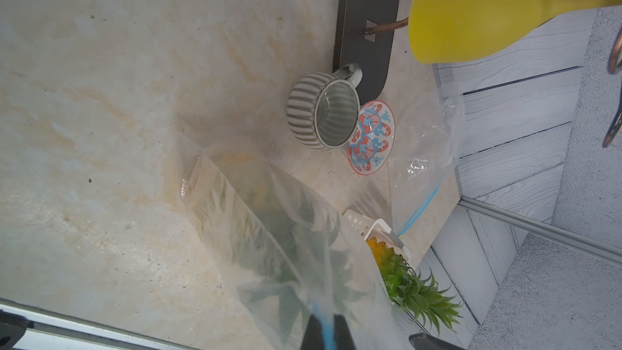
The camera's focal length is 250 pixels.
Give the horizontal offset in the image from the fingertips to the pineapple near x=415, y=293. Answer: right by 17.4cm
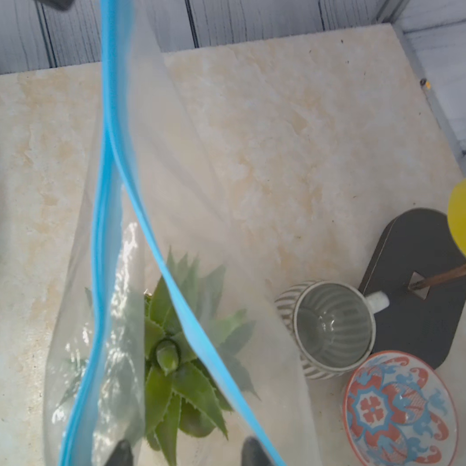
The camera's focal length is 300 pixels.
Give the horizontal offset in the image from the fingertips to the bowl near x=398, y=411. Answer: right by 23.2cm
